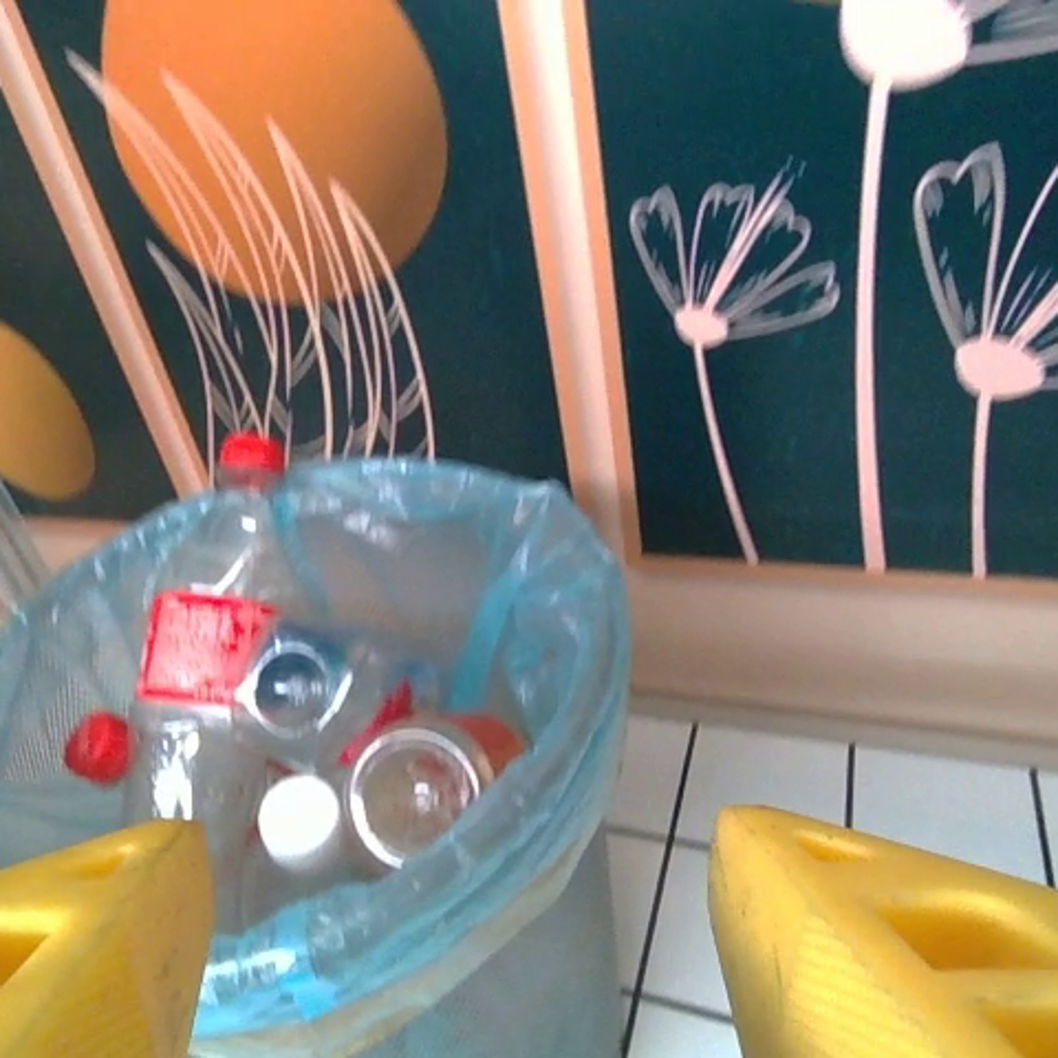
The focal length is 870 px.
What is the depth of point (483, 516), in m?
0.387
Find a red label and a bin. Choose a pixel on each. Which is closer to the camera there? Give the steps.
Red label: pixel (203, 638), depth ≈ 36.5 cm
Bin: pixel (472, 953), depth ≈ 25.3 cm
Comparison: 25.3 < 36.5
Closer: bin
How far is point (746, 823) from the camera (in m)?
0.083
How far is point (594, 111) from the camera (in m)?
0.442
